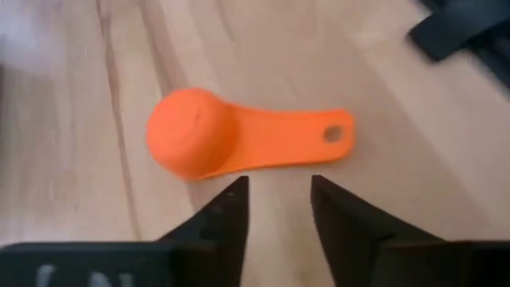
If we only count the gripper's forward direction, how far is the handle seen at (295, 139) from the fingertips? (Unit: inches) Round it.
approximately 2 in

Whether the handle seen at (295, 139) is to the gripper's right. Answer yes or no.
yes

